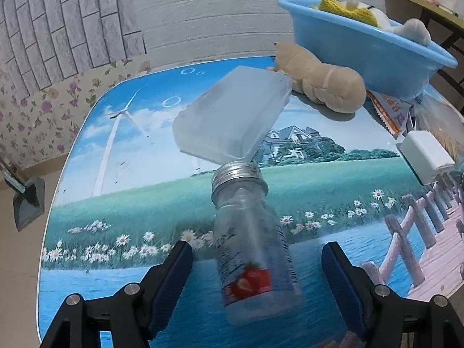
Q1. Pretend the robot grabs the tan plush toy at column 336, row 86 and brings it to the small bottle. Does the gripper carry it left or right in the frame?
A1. Left.

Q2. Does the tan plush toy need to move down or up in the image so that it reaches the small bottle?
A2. Down.

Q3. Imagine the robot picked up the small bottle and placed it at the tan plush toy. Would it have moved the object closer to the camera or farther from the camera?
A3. Farther.

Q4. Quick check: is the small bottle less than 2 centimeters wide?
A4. No.

